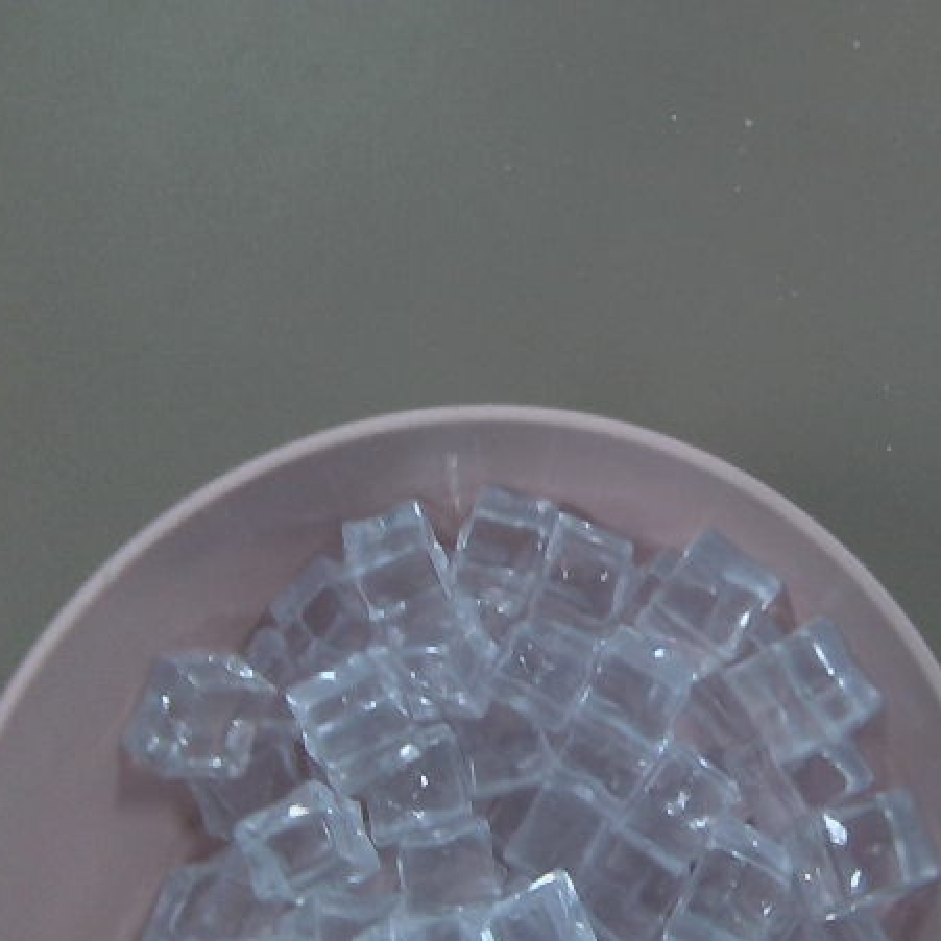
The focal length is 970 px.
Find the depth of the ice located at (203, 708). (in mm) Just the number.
218
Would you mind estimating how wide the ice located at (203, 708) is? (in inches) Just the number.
1.0
